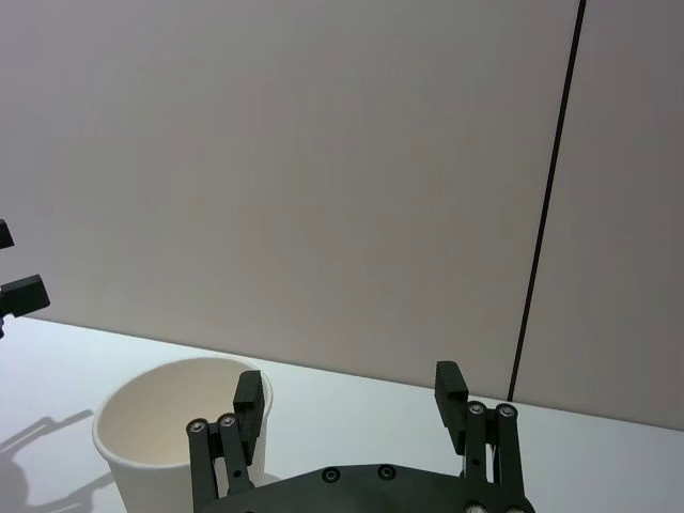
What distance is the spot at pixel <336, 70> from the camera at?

roughly 32.9 cm

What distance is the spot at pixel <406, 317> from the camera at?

roughly 38.8 cm

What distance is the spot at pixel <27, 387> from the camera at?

roughly 40.6 cm

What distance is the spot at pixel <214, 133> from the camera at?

roughly 38.0 cm

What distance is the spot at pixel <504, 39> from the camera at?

roughly 28.8 cm

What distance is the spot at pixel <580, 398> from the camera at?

roughly 36.5 cm

